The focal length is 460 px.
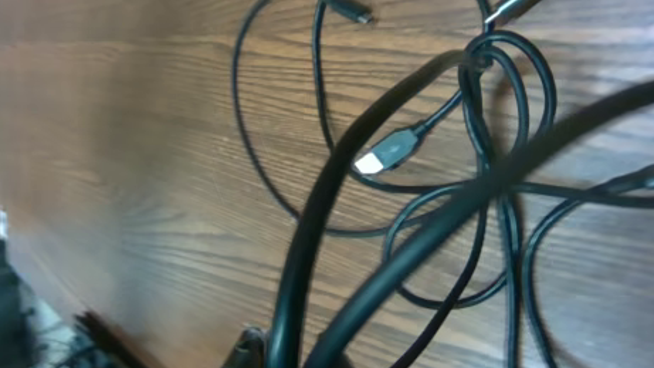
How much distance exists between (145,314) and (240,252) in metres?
0.20

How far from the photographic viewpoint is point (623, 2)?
0.662 ft

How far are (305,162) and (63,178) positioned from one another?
19.05 inches

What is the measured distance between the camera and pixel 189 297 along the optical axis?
44.7cm

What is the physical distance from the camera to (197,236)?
42.7cm

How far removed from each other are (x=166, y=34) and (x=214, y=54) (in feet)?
0.26

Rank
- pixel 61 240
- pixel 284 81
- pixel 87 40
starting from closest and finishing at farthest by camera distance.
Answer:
pixel 284 81, pixel 87 40, pixel 61 240

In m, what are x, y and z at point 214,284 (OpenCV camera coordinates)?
(-0.103, 0.093, 0.417)

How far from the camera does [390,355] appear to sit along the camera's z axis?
0.30 metres

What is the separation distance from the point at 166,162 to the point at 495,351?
13.38 inches

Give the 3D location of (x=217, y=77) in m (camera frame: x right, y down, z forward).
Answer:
(-0.093, -0.090, 0.386)

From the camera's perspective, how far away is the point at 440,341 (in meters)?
0.27

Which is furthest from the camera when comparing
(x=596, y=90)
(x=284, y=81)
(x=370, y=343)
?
(x=284, y=81)

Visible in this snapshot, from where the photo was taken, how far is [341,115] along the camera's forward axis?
30.4 centimetres

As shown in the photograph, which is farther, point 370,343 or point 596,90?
point 370,343

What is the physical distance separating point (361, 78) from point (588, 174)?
138 millimetres

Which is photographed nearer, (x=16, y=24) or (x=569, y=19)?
(x=569, y=19)

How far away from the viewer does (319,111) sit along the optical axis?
313 millimetres

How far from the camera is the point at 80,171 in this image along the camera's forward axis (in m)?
0.60

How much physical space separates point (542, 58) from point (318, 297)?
0.21 meters

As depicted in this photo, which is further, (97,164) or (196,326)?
(97,164)

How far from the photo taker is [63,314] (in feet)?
2.29

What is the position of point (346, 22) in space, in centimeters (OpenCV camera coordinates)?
(1.2, -10.3, 29.6)
